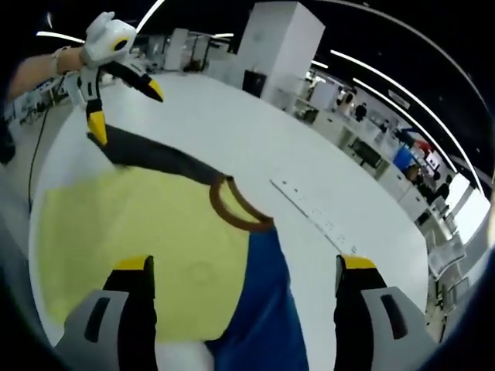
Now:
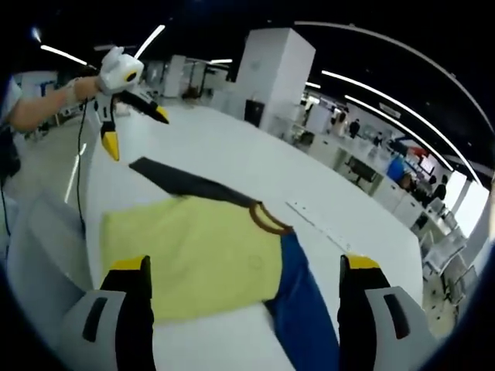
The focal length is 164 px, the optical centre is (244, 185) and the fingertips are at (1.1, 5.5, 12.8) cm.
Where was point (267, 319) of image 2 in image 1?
[206, 364]
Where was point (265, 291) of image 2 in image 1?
[209, 325]
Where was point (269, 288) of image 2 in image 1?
[216, 321]
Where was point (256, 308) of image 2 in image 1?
[189, 351]
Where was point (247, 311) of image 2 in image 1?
[174, 351]
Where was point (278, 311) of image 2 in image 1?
[222, 355]
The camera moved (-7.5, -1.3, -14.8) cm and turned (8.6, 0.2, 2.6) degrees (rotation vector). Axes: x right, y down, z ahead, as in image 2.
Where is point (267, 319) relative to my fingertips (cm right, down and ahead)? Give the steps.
Match in image 1: (206, 364)
Lens distortion: too large to triangulate
Depth: about 21.5 cm
Right of the camera: about 4.1 cm
Down from the camera: about 23.6 cm
From the fingertips = (right, down, depth) - fingertips = (4.1, 23.6, 21.5) - (1.1, 5.5, 12.8) = (3.0, 18.1, 8.7) cm
If I closed now, would that point be between the fingertips? no
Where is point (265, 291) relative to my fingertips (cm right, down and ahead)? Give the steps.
Match in image 1: (209, 325)
Lens distortion: too large to triangulate
Depth: about 25.8 cm
Right of the camera: about 3.9 cm
Down from the camera: about 19.8 cm
From the fingertips = (right, down, depth) - fingertips = (3.9, 19.8, 25.8) - (1.1, 5.5, 12.8) = (2.8, 14.3, 13.0) cm
If I closed now, would that point be between the fingertips? no
